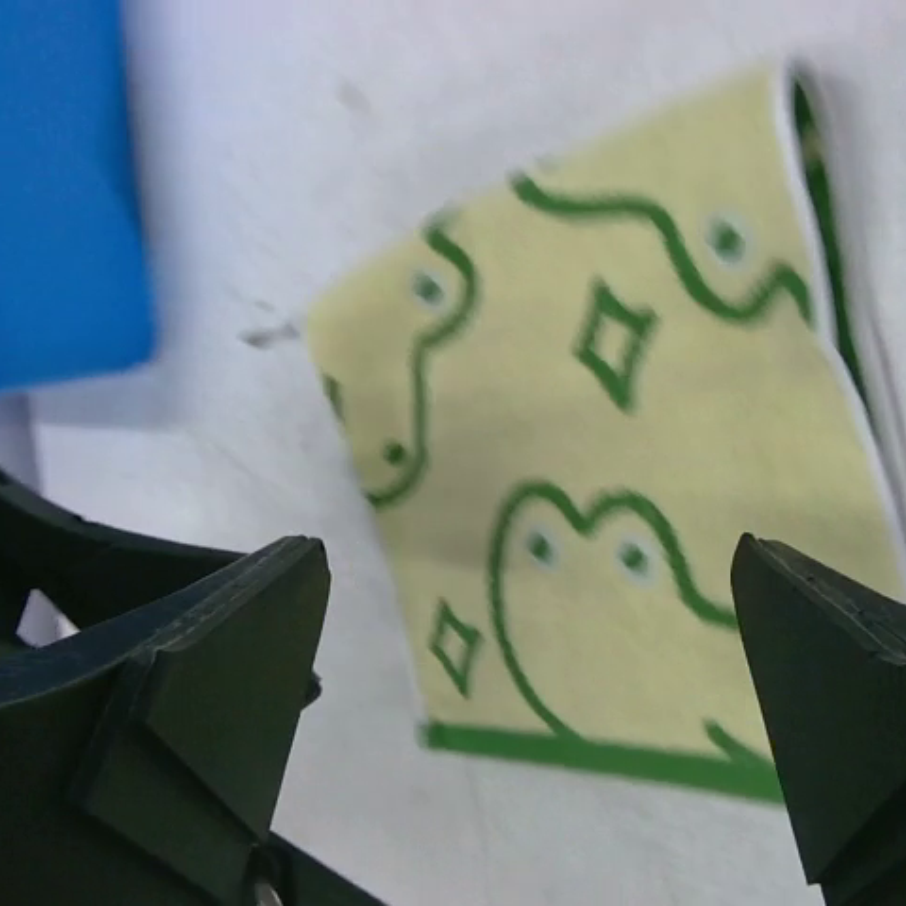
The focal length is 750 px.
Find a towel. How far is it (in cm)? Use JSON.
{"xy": [610, 453], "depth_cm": 29.7}
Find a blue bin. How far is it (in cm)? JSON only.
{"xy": [25, 191], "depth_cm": 42.2}
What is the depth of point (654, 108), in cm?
27.0
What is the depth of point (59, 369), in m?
0.45
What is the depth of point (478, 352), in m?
0.34
